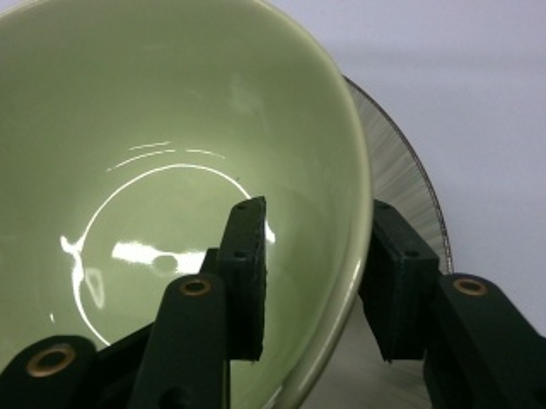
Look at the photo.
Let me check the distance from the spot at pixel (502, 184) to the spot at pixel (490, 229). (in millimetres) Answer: 18 mm.
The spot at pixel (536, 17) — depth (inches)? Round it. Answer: 6 in.
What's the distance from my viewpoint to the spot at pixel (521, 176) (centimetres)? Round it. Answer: 14 cm.
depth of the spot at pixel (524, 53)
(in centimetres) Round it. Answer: 15 cm.
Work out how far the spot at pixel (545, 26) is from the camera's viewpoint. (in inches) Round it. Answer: 6 in.
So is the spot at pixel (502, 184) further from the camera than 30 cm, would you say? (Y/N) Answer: N.
